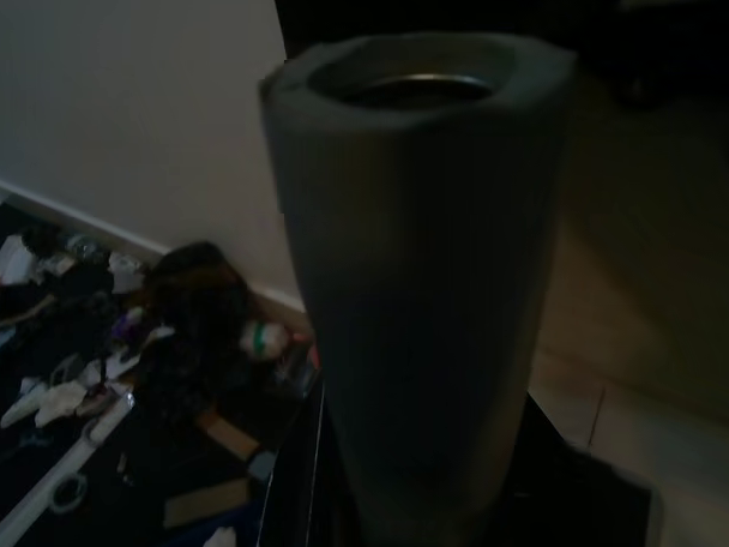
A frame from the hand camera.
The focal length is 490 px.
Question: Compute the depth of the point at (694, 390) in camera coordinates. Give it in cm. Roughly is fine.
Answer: 86 centimetres

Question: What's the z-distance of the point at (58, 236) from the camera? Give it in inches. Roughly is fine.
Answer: 49 inches

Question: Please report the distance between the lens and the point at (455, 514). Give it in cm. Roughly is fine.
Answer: 6 centimetres

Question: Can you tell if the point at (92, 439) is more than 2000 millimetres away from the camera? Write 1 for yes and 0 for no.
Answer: 0

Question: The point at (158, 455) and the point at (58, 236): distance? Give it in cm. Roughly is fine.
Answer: 70 centimetres

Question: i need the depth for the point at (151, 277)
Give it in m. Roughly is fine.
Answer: 1.04 metres

